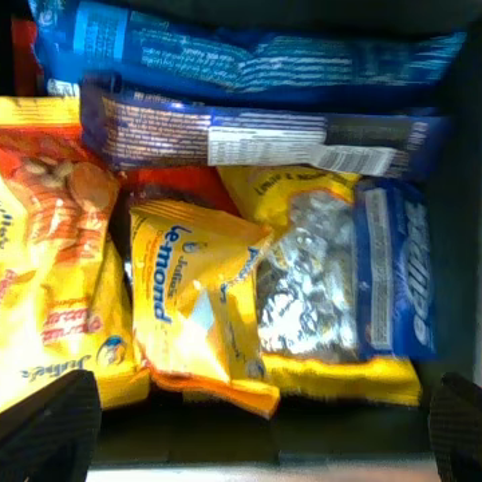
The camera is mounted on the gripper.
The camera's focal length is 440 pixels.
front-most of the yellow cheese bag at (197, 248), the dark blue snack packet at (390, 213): yellow cheese bag
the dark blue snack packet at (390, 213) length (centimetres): 7.3
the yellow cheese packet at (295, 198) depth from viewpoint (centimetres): 18.0
